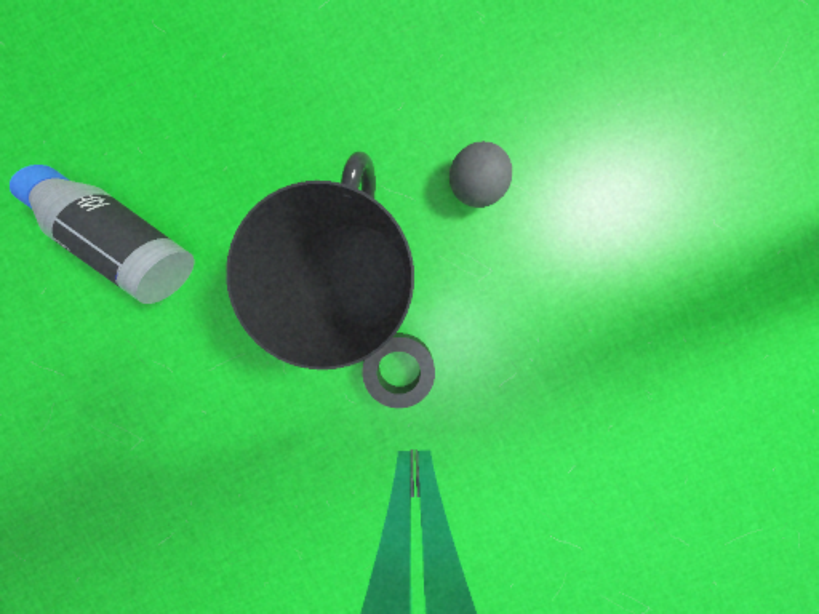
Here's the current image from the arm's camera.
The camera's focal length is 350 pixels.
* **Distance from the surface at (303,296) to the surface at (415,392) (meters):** 0.109
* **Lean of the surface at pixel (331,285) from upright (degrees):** 90
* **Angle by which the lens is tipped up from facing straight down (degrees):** 5
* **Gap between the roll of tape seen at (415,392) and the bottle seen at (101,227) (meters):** 0.147
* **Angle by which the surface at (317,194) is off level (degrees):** 88
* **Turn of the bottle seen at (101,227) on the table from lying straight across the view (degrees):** 37
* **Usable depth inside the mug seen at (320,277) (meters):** 0.098
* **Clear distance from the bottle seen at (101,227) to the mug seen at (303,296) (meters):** 0.075
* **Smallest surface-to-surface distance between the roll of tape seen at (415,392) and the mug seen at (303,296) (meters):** 0.009
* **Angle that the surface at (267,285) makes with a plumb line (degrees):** 3
